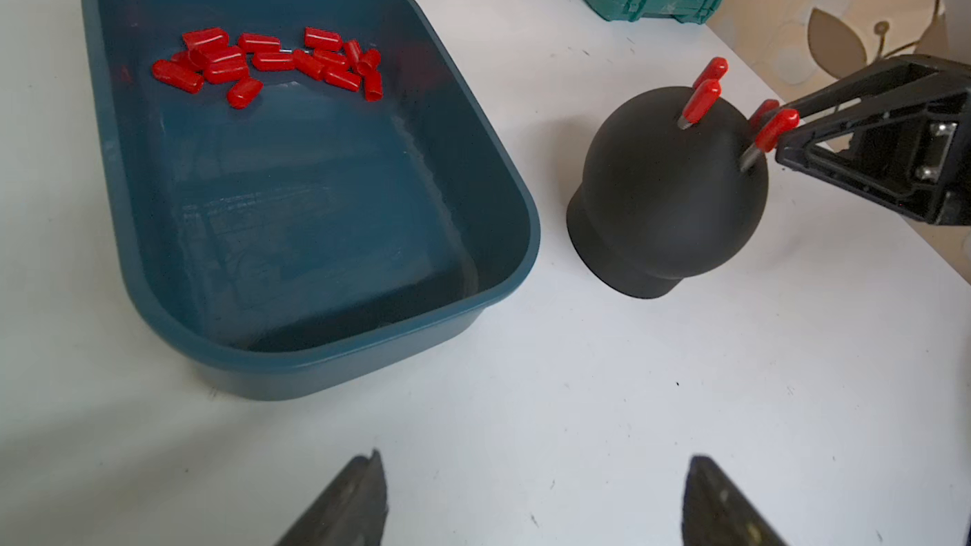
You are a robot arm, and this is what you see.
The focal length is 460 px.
Operator: Is the blue tray at pixel (326, 223) located at the right of the gripper, in this picture? (Y/N)
Robot: N
Operator: Forward gap along the gripper's pointing direction between gripper tips and the blue tray at pixel (326, 223)? No need to be exact. Write numbers in words.
Robot: Seventeen centimetres
